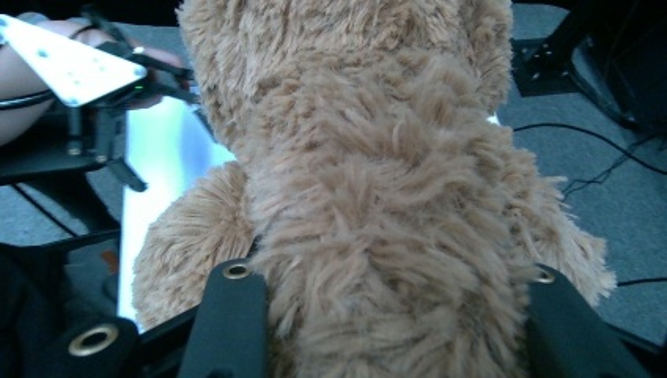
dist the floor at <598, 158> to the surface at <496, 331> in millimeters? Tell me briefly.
Close to 1654 millimeters.
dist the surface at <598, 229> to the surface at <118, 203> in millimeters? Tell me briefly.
Close to 1679 millimeters.
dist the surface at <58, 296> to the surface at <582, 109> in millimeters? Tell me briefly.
Close to 1798 millimeters.
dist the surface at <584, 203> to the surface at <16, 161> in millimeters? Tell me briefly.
Close to 1596 millimeters.
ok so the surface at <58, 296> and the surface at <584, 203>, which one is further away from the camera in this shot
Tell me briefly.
That's the surface at <584, 203>.
